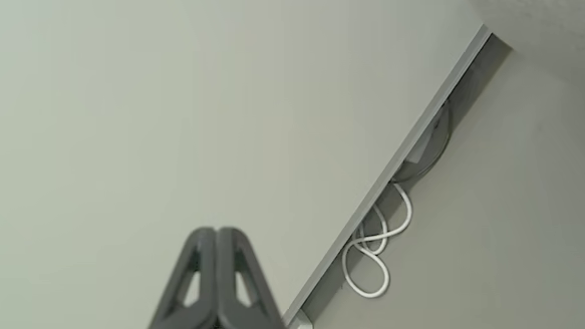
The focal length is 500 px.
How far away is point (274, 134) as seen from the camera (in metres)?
0.76

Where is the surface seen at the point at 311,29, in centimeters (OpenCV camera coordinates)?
(2.3, -18.4, 70.5)

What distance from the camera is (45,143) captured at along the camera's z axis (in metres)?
0.69

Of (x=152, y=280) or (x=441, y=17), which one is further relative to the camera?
(x=152, y=280)

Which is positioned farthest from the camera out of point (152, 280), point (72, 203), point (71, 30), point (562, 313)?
point (152, 280)

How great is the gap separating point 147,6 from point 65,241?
0.40 m

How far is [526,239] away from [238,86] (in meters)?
0.43

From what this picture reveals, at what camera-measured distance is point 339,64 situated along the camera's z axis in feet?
2.41

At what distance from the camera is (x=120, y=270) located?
804 mm

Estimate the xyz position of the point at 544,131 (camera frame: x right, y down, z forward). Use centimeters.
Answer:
(32.3, -4.0, 68.7)

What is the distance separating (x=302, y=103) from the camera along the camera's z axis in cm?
74.8

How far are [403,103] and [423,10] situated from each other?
0.13 metres

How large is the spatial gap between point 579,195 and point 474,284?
169 mm

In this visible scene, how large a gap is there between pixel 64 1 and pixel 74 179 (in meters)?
0.26

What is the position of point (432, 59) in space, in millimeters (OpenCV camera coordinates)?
(200, -150, 764)

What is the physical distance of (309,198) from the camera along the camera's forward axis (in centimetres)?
82.3

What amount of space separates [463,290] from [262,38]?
17.37 inches

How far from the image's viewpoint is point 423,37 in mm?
748

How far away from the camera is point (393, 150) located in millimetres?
818

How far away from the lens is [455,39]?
759mm

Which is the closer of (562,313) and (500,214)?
(562,313)

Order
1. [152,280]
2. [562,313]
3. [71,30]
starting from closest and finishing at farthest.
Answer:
[562,313], [71,30], [152,280]
